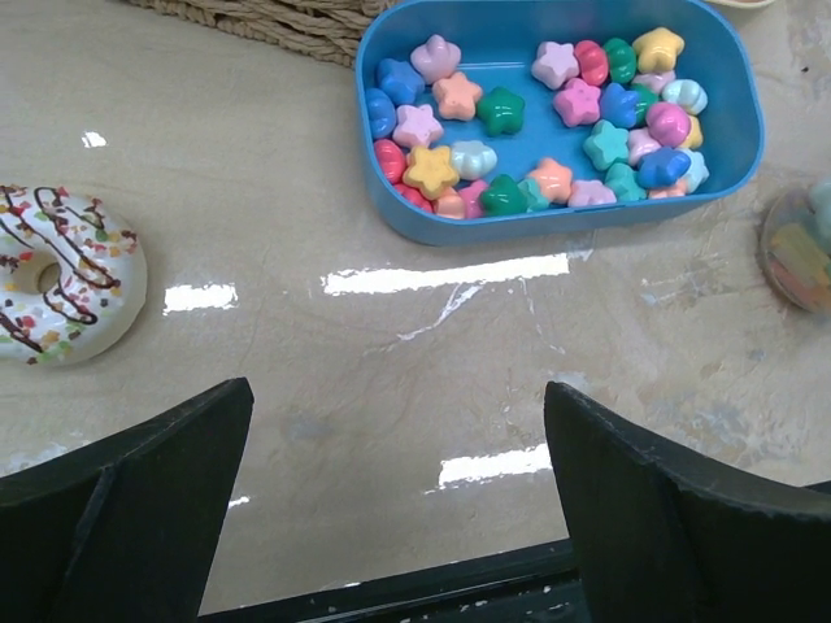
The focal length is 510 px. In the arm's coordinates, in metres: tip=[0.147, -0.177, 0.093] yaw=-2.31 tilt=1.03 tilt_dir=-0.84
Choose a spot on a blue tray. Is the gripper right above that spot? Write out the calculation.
Blue tray: at (497, 33)
Going straight down, the gripper lands at: (372, 401)
Error right in the image: about 0.054 m
Error up in the image: about 0.174 m
Image right, in the arm's axes = (cos(yaw), sin(yaw)) = (cos(-2.31), sin(-2.31)) = (-0.674, -0.739)
Image up, in the arm's axes = (-sin(yaw), cos(yaw)) = (0.739, -0.674)
Move = error right * image right + error up * image up = 0.054 * (-0.674, -0.739) + 0.174 * (0.739, -0.674) = (0.092, -0.157) m
New position = tip + move = (0.147, -0.177) + (0.092, -0.157) = (0.239, -0.334) m
Distance to move = sqrt(0.092^2 + (-0.157)^2) = 0.182 m
Lined up (within 0.02 m)? 0.182 >= 0.02, so no
